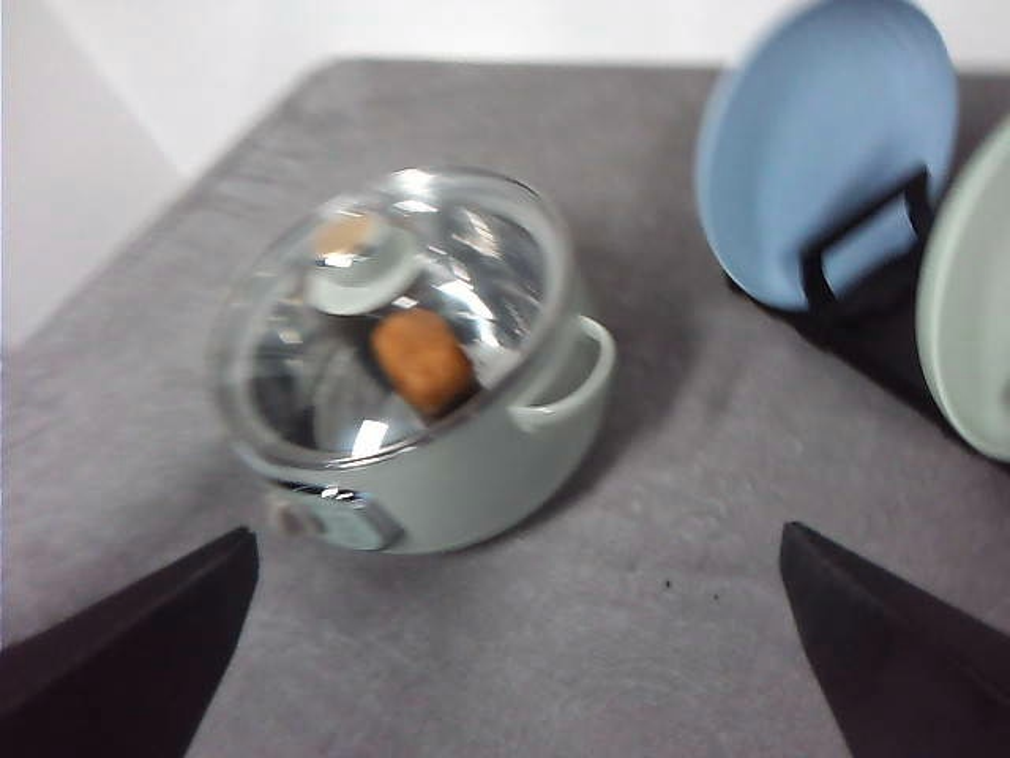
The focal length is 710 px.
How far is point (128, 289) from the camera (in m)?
0.81
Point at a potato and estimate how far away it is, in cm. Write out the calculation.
Position in the image: (422, 360)
Edge pixels: (390, 381), (457, 339)
Size in the image = √((457 − 390)² + (381 − 339)²) = 79 px
Actual size ≈ 5.3 cm
Distance from the camera = focal length × actual size ÷ size in the image = 710 × 5.3 ÷ 79 = 47.6 cm
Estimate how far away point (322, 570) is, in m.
0.51
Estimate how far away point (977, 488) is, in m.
0.41
